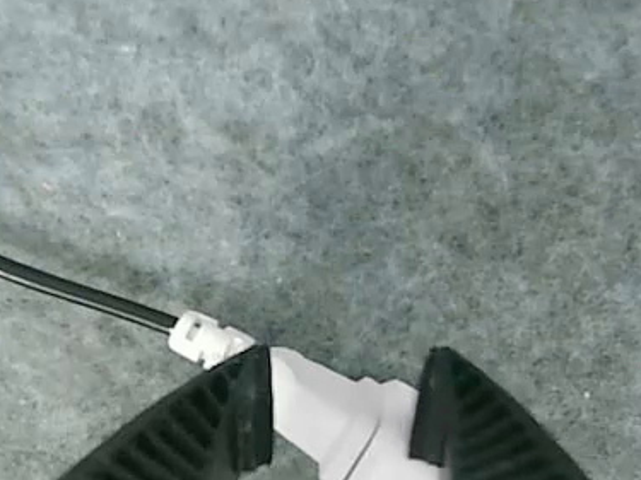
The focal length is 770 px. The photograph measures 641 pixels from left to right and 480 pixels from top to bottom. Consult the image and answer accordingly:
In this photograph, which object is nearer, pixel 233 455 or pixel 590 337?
pixel 233 455

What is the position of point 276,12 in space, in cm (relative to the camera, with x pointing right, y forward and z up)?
(-0.7, 12.9, 3.8)

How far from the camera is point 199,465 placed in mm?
102

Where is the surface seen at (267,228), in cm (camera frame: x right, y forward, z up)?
(-1.0, 14.0, 0.2)

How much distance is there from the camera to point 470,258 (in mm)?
143

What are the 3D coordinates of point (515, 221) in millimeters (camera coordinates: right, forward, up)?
(36, 142, 3)

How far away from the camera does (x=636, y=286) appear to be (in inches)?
5.78

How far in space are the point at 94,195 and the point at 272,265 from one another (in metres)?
0.034

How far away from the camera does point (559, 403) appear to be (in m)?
0.152

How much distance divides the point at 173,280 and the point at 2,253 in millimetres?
31

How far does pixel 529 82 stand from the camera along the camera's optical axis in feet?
0.443

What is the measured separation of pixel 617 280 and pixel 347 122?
59 millimetres

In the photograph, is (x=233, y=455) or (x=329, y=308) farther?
(x=329, y=308)

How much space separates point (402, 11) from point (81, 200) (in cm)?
6.5

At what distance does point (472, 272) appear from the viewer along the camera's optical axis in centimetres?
14.4

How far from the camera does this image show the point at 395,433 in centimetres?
12.5

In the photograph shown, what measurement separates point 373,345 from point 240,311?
0.026 m

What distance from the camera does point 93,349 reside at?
5.67 inches

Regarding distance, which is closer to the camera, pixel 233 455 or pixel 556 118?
pixel 233 455

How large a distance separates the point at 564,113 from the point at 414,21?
0.031 m

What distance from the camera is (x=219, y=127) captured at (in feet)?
0.440
